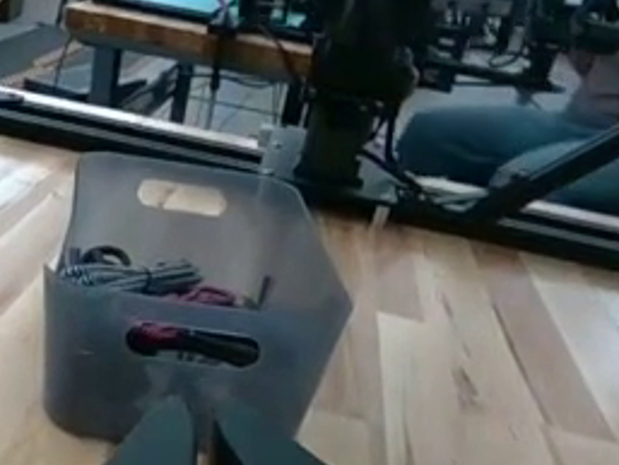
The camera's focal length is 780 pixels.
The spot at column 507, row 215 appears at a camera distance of 76 centimetres.
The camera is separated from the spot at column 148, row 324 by 32 centimetres.
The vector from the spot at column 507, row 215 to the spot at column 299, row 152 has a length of 20 centimetres.
